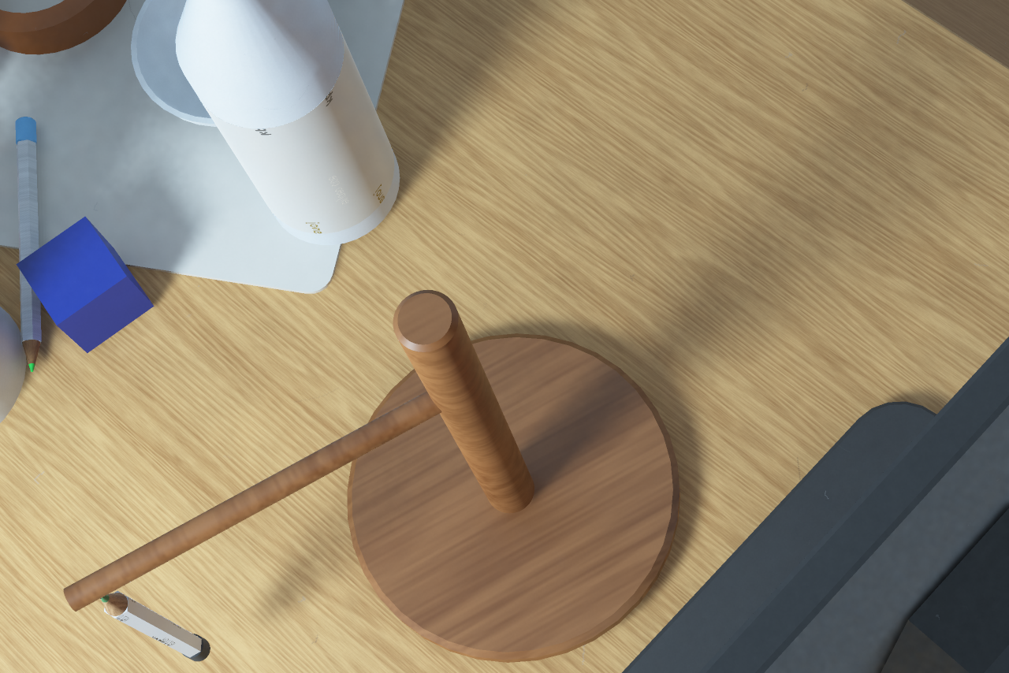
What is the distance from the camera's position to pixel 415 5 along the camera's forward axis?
900mm

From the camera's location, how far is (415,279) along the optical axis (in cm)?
84.6

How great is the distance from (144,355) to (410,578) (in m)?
0.187

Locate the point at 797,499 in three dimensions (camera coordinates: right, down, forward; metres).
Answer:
(0.135, 0.075, 0.772)

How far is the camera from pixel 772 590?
29.90 inches

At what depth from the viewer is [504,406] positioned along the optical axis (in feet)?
2.631

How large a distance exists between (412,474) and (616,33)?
260 millimetres

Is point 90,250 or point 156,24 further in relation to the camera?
point 156,24

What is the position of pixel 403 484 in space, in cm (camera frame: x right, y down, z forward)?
(-4.8, 7.0, 79.5)

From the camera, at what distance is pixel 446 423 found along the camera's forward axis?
0.661 meters

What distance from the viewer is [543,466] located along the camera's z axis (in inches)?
31.08

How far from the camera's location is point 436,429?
2.633ft

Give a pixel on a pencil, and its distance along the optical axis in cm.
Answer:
[155, 626], 69.1 cm

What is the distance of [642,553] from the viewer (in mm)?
769

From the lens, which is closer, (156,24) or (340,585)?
(340,585)

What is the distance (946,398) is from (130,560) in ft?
1.269

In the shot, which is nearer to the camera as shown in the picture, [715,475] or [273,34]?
[273,34]

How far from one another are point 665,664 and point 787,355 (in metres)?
0.161
